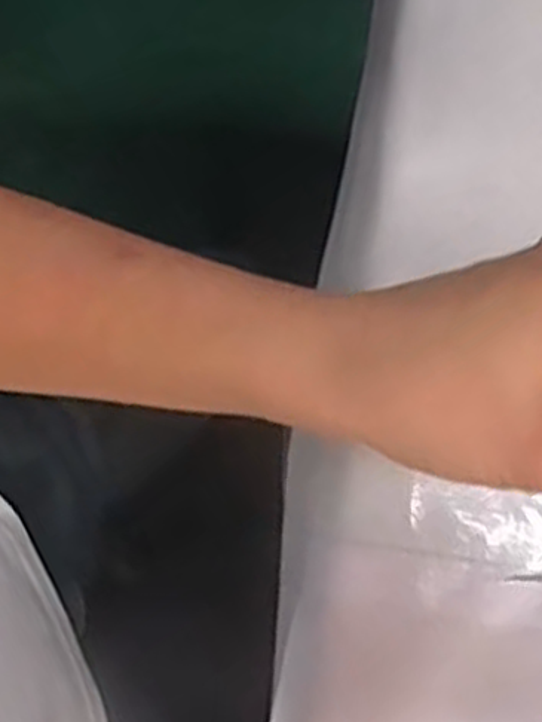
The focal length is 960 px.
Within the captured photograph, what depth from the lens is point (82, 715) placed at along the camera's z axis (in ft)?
1.507

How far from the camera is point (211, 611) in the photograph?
642mm

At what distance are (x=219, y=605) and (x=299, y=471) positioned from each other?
21.2 centimetres

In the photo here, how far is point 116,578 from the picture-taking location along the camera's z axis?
2.101 feet

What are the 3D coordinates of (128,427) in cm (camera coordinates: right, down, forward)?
(-8.4, 3.6, 58.9)

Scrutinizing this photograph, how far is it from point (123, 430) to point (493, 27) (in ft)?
1.031

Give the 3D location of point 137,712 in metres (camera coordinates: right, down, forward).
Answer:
(-0.079, 0.205, 0.630)

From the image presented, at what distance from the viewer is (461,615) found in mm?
433

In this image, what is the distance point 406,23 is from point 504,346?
266 millimetres

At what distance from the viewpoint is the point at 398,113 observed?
442 millimetres

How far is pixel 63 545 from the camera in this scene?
53.0cm

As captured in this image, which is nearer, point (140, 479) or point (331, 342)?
point (331, 342)

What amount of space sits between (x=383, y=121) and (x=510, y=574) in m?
0.211

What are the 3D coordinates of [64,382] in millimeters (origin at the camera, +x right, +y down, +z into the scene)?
(-61, 5, 296)

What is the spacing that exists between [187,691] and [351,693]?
0.725 feet

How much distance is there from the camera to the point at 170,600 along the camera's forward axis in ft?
2.117

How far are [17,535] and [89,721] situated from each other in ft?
0.289

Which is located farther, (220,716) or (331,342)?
(220,716)

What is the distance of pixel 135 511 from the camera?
64.0cm

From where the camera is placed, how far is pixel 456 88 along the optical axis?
1.433 ft
